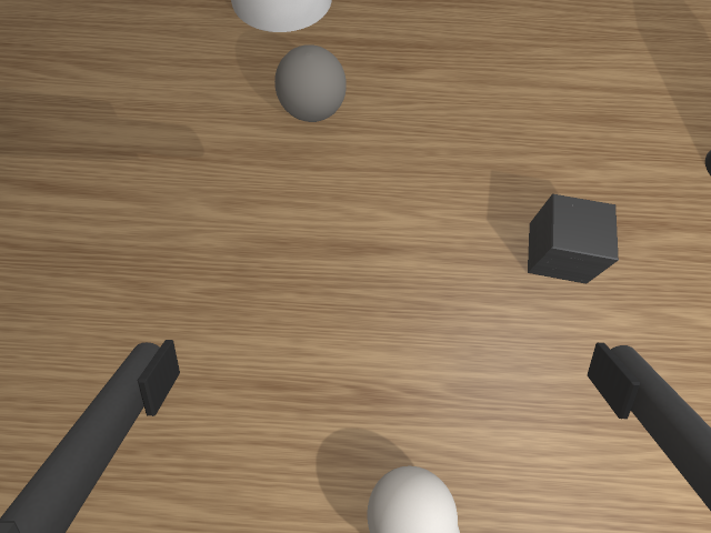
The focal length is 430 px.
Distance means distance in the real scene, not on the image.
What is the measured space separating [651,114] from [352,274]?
0.278 meters

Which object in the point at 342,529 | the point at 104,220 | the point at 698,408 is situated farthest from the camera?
the point at 104,220

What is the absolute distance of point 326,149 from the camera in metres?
0.329

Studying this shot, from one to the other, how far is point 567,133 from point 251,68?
0.260 meters

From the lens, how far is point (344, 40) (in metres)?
0.377

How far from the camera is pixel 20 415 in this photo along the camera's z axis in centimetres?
24.8

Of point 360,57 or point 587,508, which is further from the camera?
point 360,57

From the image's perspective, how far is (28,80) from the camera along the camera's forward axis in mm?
352

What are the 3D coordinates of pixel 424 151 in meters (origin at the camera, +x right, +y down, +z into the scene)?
(0.053, -0.087, 0.329)

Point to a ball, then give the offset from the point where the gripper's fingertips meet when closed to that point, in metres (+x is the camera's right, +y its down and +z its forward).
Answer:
[310,83], offset (-0.038, -0.148, 0.186)

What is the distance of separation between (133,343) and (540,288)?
0.855ft

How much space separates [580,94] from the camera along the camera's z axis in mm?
356

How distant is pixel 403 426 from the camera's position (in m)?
0.249

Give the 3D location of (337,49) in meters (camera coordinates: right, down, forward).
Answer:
(-0.016, -0.187, 0.372)

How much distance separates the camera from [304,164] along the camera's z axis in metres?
0.323

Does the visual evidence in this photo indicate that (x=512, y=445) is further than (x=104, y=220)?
No

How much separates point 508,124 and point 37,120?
0.367m

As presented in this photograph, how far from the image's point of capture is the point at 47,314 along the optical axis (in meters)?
0.273

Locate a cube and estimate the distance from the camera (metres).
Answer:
[572, 239], 0.257 metres
